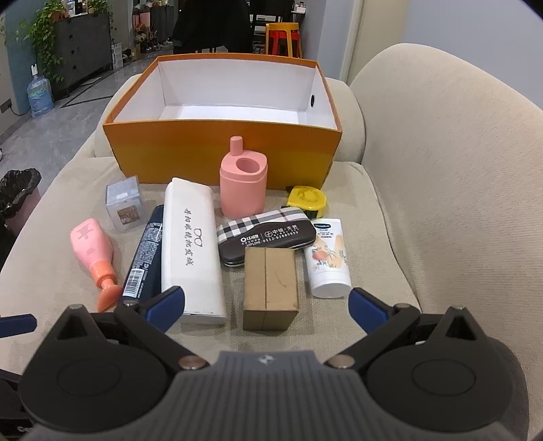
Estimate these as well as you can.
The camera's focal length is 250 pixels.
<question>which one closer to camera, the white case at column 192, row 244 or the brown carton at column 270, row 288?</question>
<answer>The brown carton</answer>
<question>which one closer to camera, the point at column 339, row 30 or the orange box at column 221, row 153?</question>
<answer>The orange box at column 221, row 153</answer>
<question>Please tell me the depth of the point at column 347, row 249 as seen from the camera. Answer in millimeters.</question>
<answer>300 mm</answer>
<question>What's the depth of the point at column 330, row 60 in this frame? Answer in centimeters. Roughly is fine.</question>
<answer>151 cm</answer>
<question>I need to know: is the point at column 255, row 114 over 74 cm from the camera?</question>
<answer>No</answer>
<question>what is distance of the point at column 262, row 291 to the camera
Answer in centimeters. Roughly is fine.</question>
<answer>18 cm</answer>
